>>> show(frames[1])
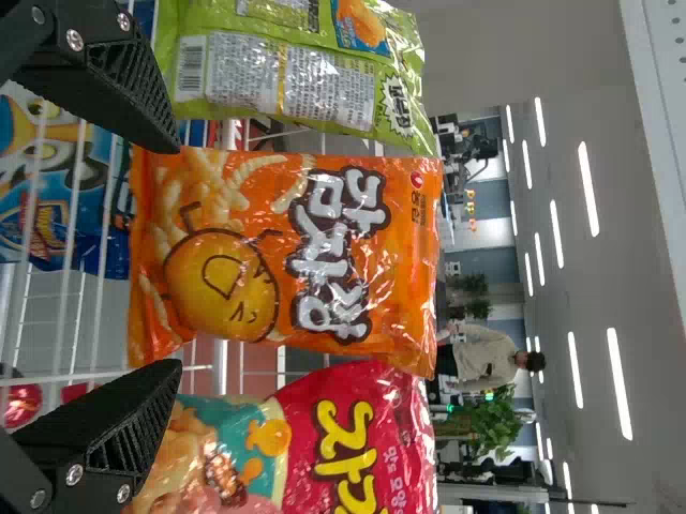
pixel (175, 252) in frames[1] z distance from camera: 0.266 m
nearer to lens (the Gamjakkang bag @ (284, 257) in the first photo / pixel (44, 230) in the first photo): The Gamjakkang bag @ (284, 257) in the first photo
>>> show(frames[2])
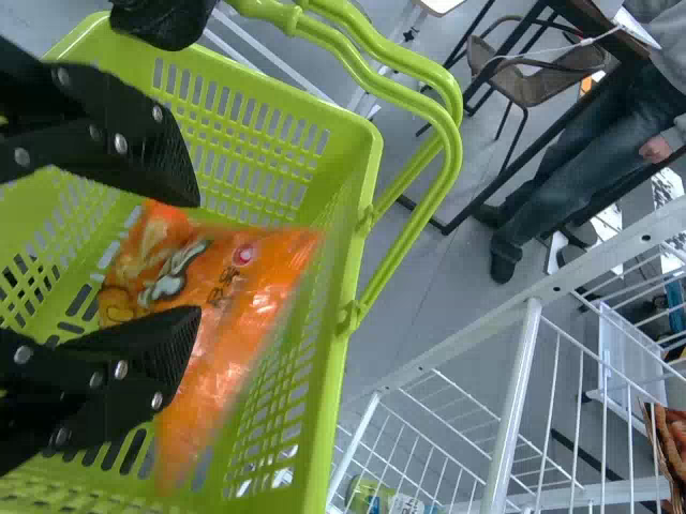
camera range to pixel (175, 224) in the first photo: 0.267 m
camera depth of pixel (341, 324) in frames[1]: 0.287 m
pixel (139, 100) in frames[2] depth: 0.140 m
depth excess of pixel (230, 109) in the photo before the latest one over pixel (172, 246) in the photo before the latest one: 0.059 m
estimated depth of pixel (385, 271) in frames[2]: 0.227 m
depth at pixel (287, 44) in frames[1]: 0.326 m
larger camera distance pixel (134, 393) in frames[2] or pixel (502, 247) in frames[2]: Pixel (502, 247) in frames[2]
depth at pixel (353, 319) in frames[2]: 0.245 m
